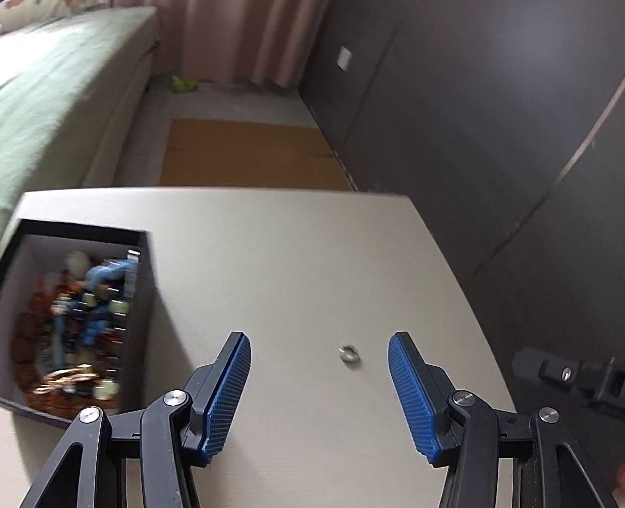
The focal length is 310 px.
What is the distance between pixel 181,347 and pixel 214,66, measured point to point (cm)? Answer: 147.2cm
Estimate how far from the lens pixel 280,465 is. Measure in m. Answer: 0.150m
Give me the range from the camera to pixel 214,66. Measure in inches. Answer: 48.3in
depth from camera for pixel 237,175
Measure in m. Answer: 0.971m
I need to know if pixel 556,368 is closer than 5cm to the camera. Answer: nope
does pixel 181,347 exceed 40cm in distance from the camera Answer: nope
